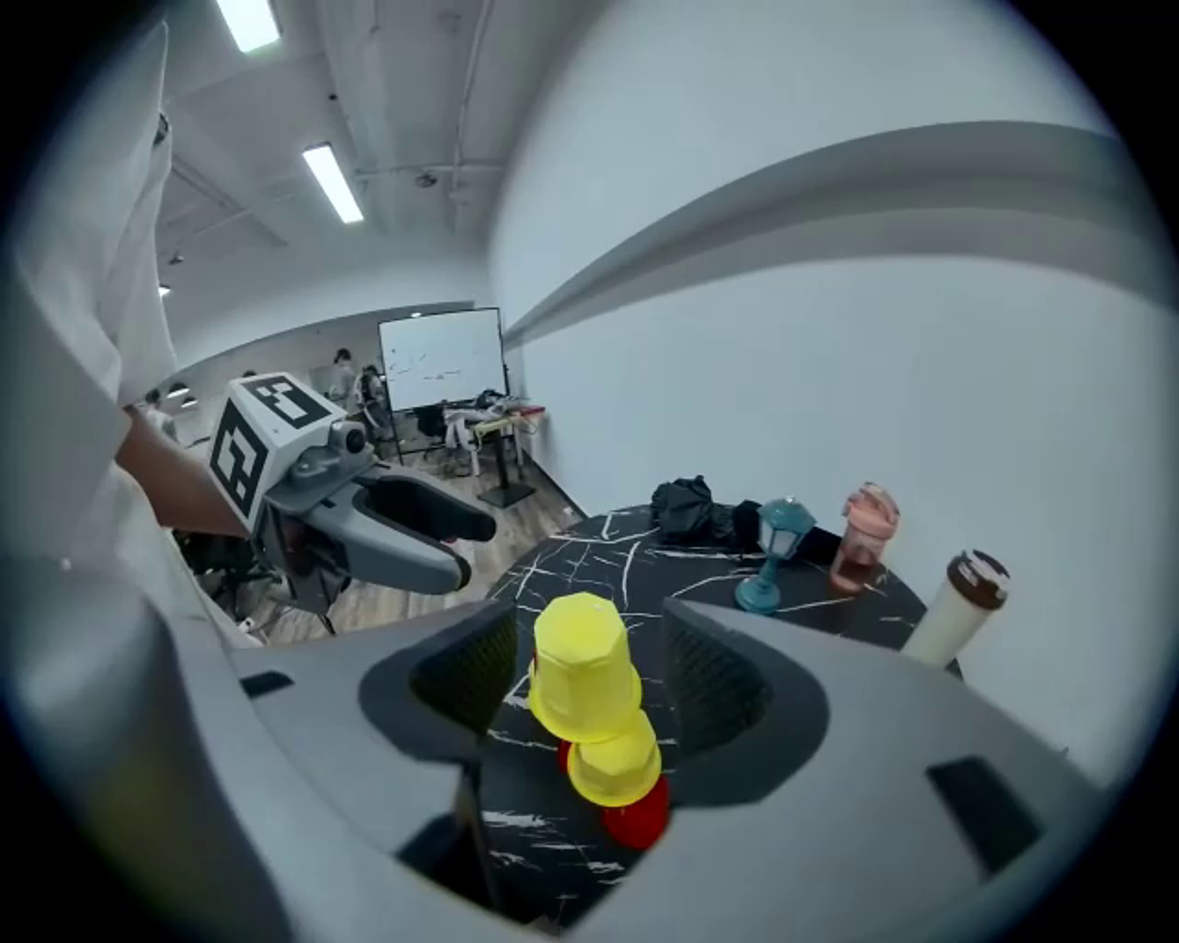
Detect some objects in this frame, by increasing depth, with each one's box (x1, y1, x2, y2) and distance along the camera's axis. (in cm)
1. teal lantern lamp: [735, 497, 816, 615], 31.6 cm
2. black bag: [650, 475, 713, 543], 56.8 cm
3. whiteboard: [379, 308, 507, 411], 242.7 cm

